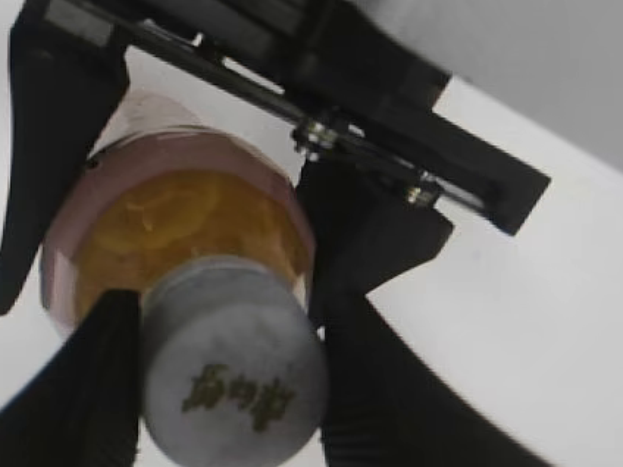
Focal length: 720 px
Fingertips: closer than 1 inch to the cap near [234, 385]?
Yep

